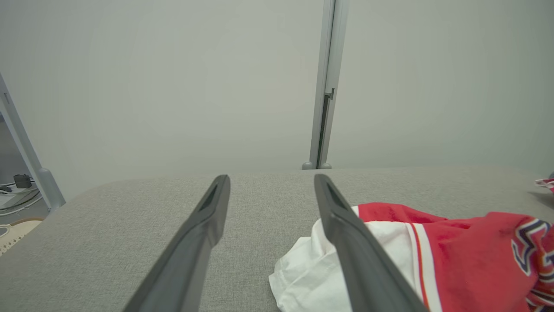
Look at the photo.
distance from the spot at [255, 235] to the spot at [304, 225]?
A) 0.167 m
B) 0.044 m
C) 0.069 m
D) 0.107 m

C

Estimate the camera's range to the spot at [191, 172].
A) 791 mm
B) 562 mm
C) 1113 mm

A

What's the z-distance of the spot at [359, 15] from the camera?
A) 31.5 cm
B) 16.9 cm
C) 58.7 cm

C

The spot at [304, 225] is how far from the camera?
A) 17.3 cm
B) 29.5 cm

B

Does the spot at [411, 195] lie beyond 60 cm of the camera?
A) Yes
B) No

B

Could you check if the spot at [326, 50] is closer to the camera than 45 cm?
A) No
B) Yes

A

